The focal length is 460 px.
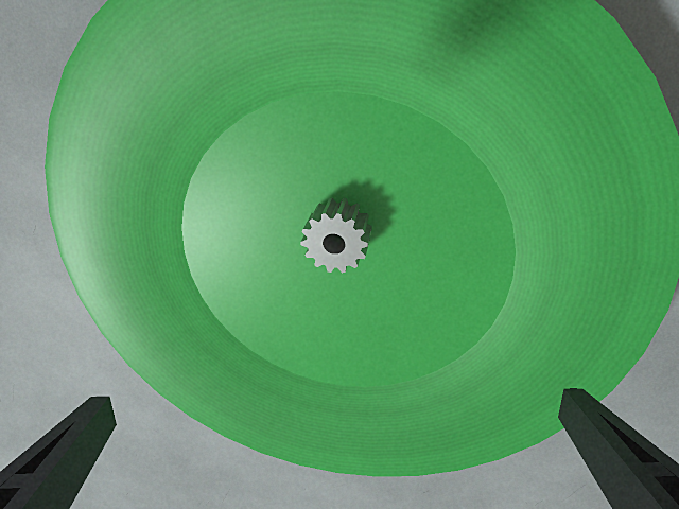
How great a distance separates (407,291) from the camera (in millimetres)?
197

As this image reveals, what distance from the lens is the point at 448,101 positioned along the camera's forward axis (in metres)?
0.154

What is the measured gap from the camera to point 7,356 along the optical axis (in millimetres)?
272

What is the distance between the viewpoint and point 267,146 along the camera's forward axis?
17.5 centimetres

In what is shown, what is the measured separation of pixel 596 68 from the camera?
0.134 meters

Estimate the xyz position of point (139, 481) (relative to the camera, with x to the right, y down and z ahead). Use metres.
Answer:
(-0.139, 0.158, 0.317)

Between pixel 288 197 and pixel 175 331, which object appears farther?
pixel 175 331

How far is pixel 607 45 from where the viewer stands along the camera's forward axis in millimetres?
130

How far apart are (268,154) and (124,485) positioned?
0.278 meters

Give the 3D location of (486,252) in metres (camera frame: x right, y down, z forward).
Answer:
(0.059, -0.001, 0.182)

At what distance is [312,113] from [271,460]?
0.213m

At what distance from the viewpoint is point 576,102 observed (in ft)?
0.464

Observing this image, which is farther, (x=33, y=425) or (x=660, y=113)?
(x=33, y=425)

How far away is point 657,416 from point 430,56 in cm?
19.5

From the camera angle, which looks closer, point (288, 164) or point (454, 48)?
point (454, 48)

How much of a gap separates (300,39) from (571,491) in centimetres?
26.2

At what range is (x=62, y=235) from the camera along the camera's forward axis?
198 millimetres
